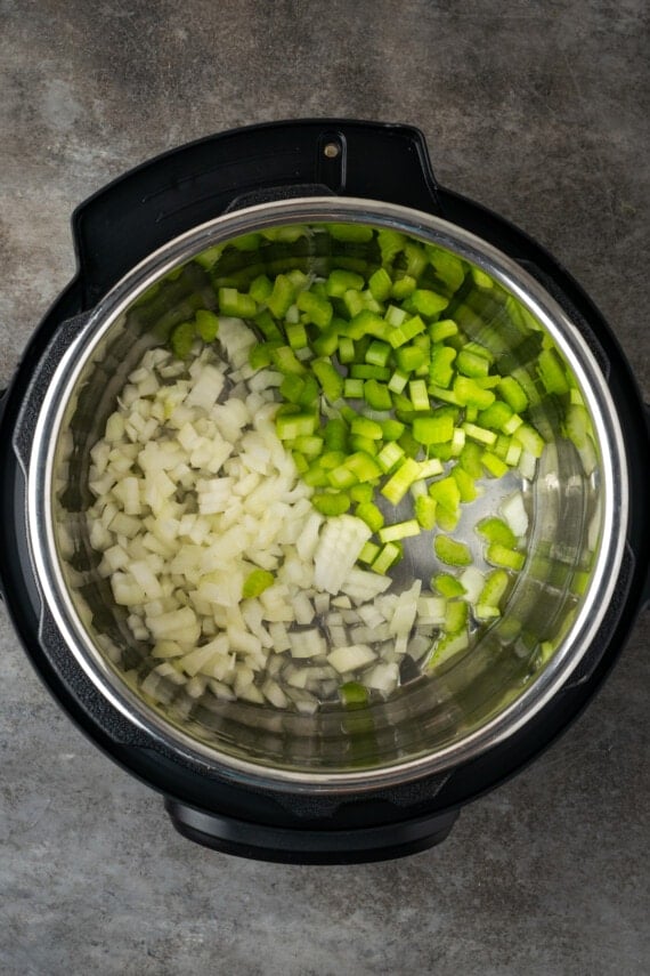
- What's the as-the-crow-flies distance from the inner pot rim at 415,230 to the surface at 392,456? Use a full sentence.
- Measured point to point, the inner pot rim at 415,230 and the surface at 392,456 are 11.3 cm apart.
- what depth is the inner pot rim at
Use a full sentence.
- In camera coordinates, the inner pot rim has a depth of 50.3 cm.
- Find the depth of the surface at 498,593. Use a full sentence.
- Measured from the camera, the surface at 498,593 is 58.6 cm away.
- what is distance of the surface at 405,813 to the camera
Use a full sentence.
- The depth of the surface at 405,813 is 53.7 cm.
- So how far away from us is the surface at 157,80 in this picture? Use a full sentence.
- The surface at 157,80 sits 59.8 cm from the camera.
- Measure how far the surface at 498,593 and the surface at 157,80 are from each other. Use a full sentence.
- The surface at 498,593 and the surface at 157,80 are 27.6 cm apart.
